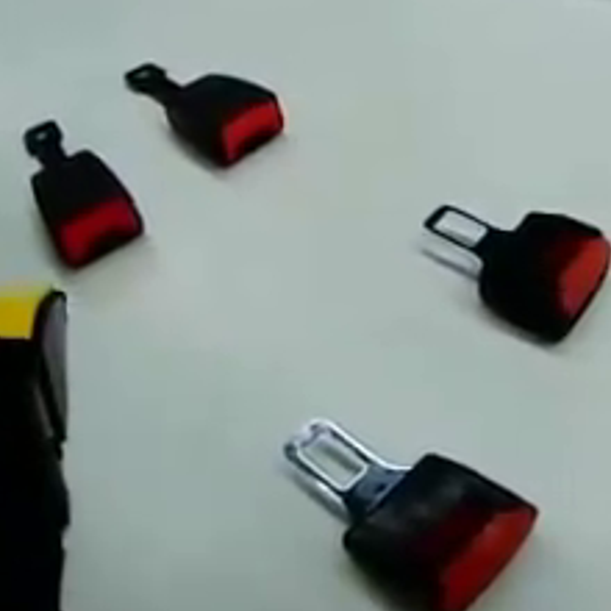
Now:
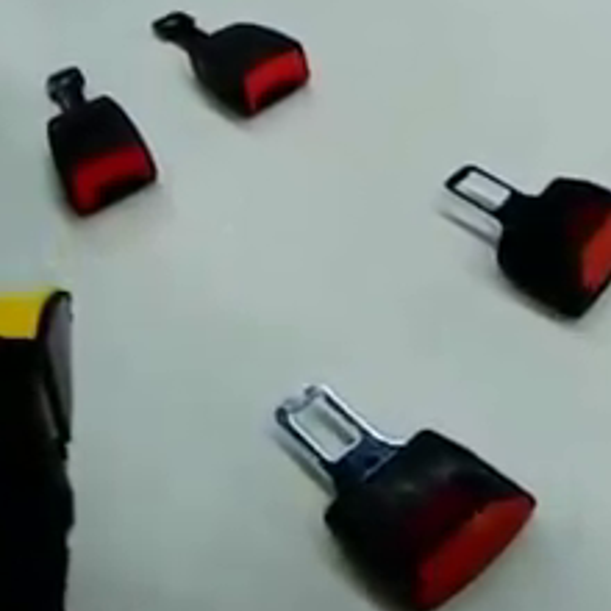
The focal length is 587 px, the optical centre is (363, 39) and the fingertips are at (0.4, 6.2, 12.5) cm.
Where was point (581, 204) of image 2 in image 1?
[555, 235]
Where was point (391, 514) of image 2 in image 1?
[406, 534]
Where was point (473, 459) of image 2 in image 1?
[477, 477]
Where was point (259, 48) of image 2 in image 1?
[234, 99]
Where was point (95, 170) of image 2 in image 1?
[82, 224]
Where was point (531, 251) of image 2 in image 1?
[511, 282]
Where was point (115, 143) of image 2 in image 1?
[99, 196]
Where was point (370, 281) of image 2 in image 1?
[359, 320]
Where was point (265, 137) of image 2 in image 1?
[244, 187]
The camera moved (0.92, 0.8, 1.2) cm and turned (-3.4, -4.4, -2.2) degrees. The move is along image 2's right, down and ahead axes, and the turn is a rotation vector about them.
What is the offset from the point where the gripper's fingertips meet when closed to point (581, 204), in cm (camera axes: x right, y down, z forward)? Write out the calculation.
Same point in image 1: (555, 235)
Lens distortion: too large to triangulate
Estimated depth ≈ 21.9 cm
Right of the camera ≈ 8.8 cm
Down from the camera ≈ 6.7 cm
Offset = (right, down, depth) - fingertips = (8.8, 6.7, 21.9) - (0.4, 6.2, 12.5) = (8.4, 0.5, 9.4) cm
If I closed now, would that point be between the fingertips? no
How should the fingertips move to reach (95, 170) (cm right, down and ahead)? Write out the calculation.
Same point in image 1: (82, 224)
Lens distortion: too large to triangulate
Estimated depth ≈ 26.5 cm
Right of the camera ≈ -13.3 cm
Down from the camera ≈ 6.5 cm
Offset = (right, down, depth) - fingertips = (-13.3, 6.5, 26.5) - (0.4, 6.2, 12.5) = (-13.7, 0.3, 14.0) cm
If I closed now, would that point be between the fingertips? no
